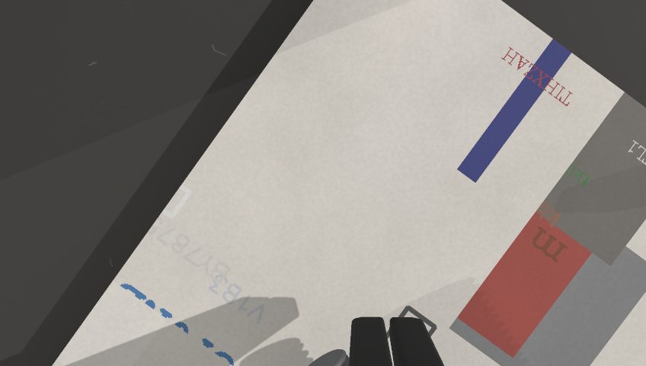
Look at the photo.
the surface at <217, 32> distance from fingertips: 8.5 cm
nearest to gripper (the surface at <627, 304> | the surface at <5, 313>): the surface at <627, 304>
